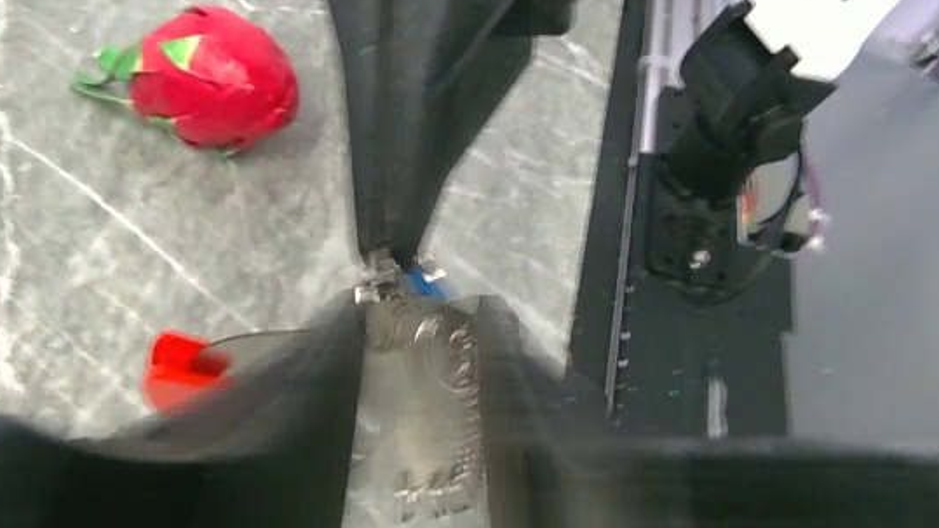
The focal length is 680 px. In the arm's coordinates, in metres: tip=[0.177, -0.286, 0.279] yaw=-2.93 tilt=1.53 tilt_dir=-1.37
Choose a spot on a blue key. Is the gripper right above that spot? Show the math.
Blue key: pixel (420, 276)
Going straight down, the gripper lands at: (420, 308)
Error right in the picture ~ -0.001 m
Error up in the picture ~ 0.005 m
Picture right, in the arm's axes = (cos(yaw), sin(yaw)) = (cos(-2.93), sin(-2.93)) = (-0.978, -0.210)
Picture up, in the arm's axes = (-sin(yaw), cos(yaw)) = (0.210, -0.978)
Move = error right * picture right + error up * picture up = -0.001 * (-0.978, -0.210) + 0.005 * (0.210, -0.978) = (0.002, -0.005) m
Goal = tip + move = (0.177, -0.286) + (0.002, -0.005) = (0.179, -0.291) m
Length of the move = sqrt(0.002**2 + (-0.005)**2) = 0.005 m
Lined up (within 0.02 m)? 0.005 < 0.02, so yes
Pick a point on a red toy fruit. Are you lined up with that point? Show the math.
Red toy fruit: pixel (215, 75)
Going straight down, the gripper lands at: (420, 308)
Error right in the picture ~ -0.121 m
Error up in the picture ~ 0.255 m
Picture right, in the arm's axes = (cos(yaw), sin(yaw)) = (cos(-2.93), sin(-2.93)) = (-0.978, -0.210)
Picture up, in the arm's axes = (-sin(yaw), cos(yaw)) = (0.210, -0.978)
Move = error right * picture right + error up * picture up = -0.121 * (-0.978, -0.210) + 0.255 * (0.210, -0.978) = (0.172, -0.224) m
Goal = tip + move = (0.177, -0.286) + (0.172, -0.224) = (0.349, -0.510) m
Length of the move = sqrt(0.172**2 + (-0.224)**2) = 0.282 m
Lined up (within 0.02 m)? 0.282 >= 0.02, so no
